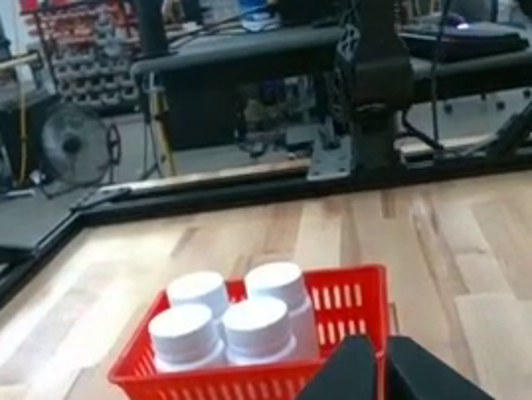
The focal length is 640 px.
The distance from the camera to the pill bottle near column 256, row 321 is 32.7 centimeters.
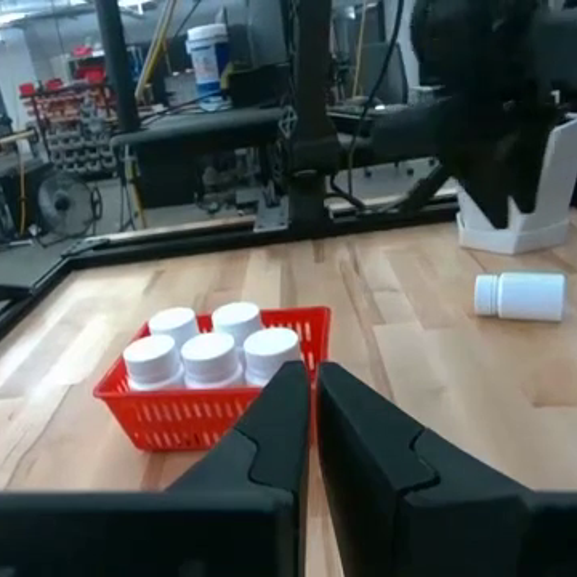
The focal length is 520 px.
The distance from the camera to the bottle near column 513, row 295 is 42.7 centimeters.
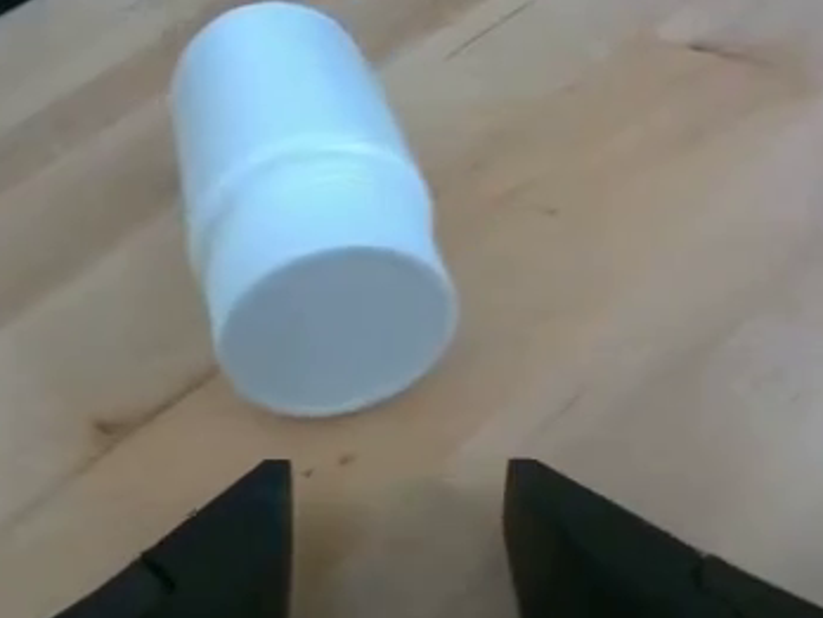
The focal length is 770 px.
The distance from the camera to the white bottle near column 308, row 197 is 10.7 centimeters.
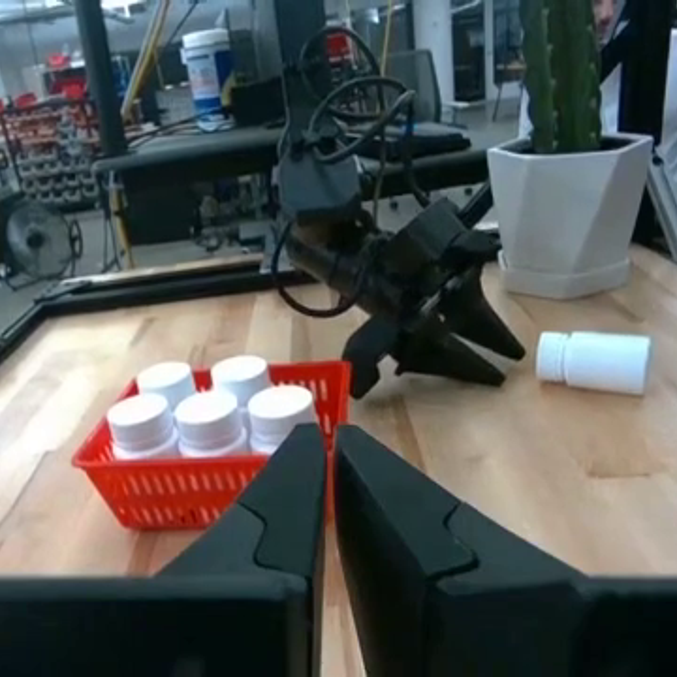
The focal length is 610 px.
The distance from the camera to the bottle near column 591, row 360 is 39.3 centimeters.
